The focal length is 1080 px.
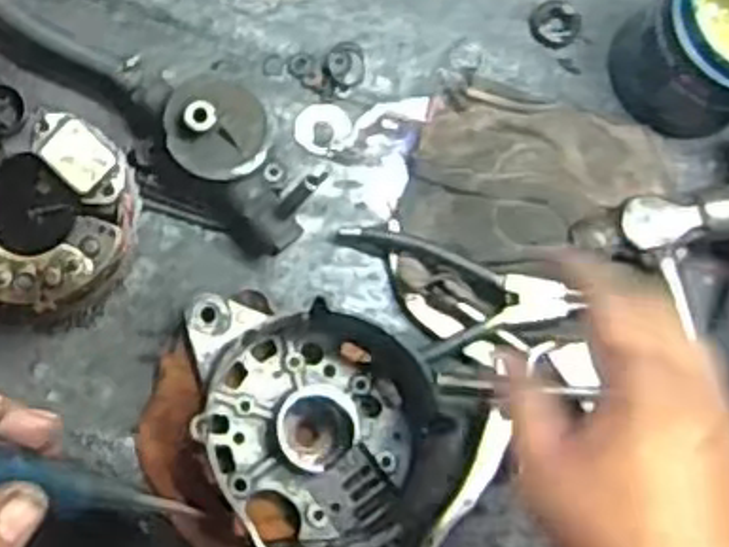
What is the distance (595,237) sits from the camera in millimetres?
709

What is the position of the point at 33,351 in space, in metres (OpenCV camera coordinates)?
(-0.204, 0.049, 0.653)

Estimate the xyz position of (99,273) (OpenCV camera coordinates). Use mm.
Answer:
(-152, 1, 611)

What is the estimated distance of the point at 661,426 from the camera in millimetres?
477

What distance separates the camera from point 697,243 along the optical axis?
0.72 m

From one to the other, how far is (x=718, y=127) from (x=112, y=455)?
0.43 meters

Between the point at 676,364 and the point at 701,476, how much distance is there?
1.75 inches

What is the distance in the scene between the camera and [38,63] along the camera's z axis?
0.68m

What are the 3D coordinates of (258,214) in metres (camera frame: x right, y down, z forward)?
(-0.065, -0.035, 0.653)

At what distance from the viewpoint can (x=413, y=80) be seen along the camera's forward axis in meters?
0.73

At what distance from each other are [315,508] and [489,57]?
31.2 centimetres

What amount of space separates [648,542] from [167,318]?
317 mm

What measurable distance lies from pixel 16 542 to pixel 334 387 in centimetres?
31.0

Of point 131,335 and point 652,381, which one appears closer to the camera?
point 652,381

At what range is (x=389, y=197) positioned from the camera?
711 millimetres

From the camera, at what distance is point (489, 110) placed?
0.73 metres

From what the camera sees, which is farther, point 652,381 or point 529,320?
point 529,320

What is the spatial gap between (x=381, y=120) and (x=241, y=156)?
10.4cm

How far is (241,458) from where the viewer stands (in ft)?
2.12

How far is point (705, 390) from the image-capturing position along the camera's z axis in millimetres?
487
